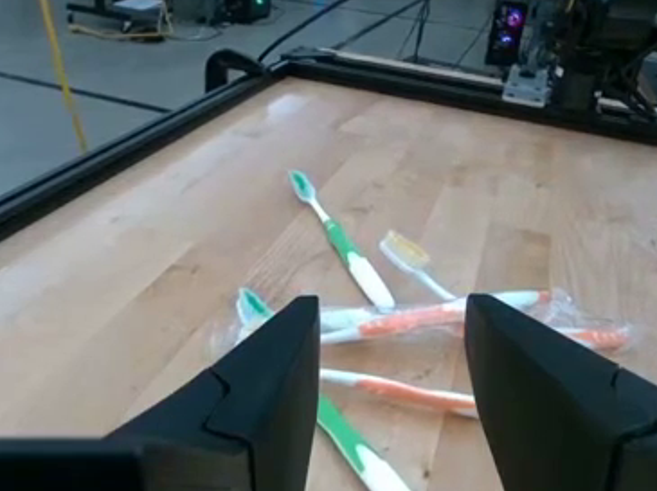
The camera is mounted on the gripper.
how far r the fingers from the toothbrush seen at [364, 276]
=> I estimate 27.2 centimetres.
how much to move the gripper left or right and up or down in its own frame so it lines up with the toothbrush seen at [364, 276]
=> You'd move 0.8 centimetres right and 11.3 centimetres down.
